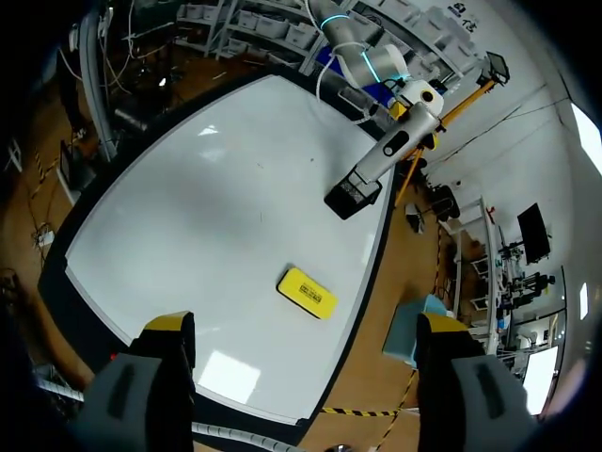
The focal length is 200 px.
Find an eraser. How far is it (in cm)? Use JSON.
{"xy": [307, 293], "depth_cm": 33.8}
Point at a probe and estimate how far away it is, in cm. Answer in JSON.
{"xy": [399, 140], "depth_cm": 26.6}
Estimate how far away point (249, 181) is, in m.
0.393
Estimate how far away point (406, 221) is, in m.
1.878
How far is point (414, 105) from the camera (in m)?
0.225
